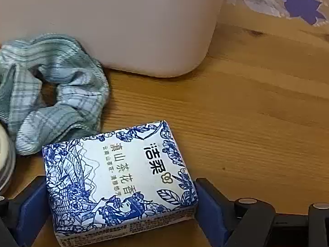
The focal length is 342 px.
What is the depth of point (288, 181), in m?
0.18
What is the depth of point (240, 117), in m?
0.21
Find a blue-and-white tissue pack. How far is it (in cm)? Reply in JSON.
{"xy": [119, 180], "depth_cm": 13.3}
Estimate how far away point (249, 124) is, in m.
0.21
